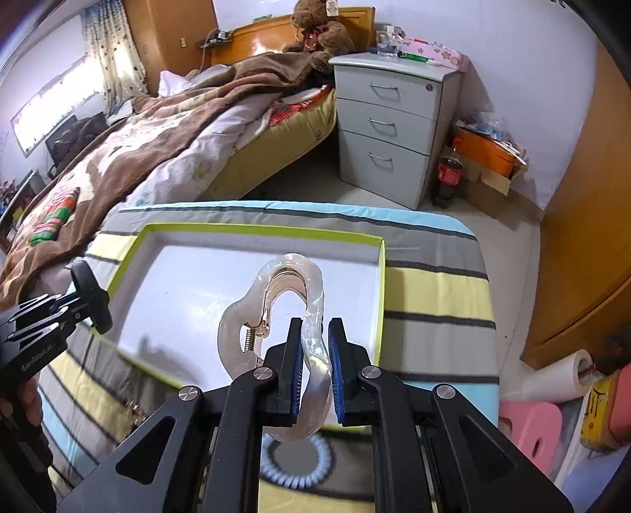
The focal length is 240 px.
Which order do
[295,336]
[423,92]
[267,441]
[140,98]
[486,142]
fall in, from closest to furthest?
[295,336] < [267,441] < [423,92] < [486,142] < [140,98]

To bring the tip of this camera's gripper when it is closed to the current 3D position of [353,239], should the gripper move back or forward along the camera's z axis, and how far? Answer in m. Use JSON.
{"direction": "forward", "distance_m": 0.080}

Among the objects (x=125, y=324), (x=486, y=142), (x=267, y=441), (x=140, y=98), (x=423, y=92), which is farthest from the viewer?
(x=140, y=98)

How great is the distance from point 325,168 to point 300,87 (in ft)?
1.479

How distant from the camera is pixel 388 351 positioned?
179 millimetres

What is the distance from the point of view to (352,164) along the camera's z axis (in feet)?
3.207

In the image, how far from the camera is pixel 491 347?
0.164 metres

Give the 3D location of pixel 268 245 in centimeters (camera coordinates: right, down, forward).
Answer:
(-4.5, -1.9, 23.6)

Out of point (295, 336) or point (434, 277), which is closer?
point (295, 336)

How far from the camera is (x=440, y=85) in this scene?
1.649ft

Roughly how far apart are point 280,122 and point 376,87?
35.1 centimetres

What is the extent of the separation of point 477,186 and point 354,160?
555 mm

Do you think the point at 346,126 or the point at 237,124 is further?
the point at 346,126

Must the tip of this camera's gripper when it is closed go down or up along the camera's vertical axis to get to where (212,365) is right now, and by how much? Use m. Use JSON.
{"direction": "down", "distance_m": 0.049}

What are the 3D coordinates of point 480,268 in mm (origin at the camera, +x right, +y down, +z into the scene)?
(173, 4, 210)

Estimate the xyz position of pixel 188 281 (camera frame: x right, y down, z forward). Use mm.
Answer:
(-133, 18, 233)

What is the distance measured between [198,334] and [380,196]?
3.203 feet

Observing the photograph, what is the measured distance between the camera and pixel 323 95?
781 mm

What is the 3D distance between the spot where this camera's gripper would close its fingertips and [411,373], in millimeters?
97

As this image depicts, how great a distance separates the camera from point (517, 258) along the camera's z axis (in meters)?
0.765

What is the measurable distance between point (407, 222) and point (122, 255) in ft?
1.257

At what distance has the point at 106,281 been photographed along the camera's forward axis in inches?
9.80

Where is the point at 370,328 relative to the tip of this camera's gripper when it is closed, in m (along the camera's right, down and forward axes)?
(0.046, 0.015, 0.062)

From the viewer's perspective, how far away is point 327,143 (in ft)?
3.391

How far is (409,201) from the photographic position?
93.3cm

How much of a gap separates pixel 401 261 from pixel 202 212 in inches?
9.97

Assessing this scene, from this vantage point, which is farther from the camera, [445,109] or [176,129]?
[176,129]
